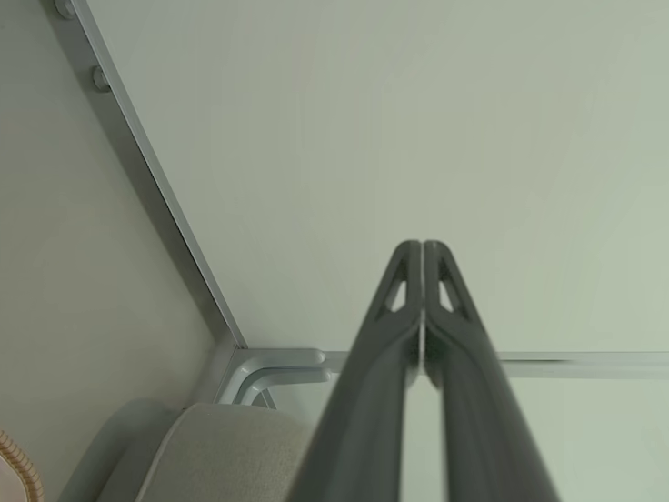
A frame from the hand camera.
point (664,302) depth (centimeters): 64.1
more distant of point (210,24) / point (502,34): point (210,24)
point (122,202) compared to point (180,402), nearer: point (122,202)
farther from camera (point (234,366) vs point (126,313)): point (234,366)
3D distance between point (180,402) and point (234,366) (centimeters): 12.0
